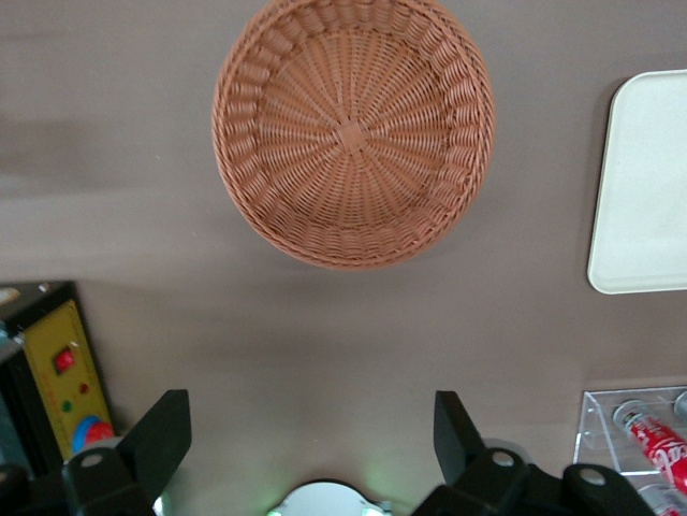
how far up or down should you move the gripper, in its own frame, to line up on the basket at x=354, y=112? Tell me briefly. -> It's 168 millimetres up in the gripper's frame.
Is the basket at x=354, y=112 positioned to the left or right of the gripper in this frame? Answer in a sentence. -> In the photo, the basket at x=354, y=112 is found to the right of the gripper.
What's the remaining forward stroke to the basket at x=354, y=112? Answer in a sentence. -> Measured along the approach axis, the fingertips are short of the basket at x=354, y=112 by 331 millimetres.
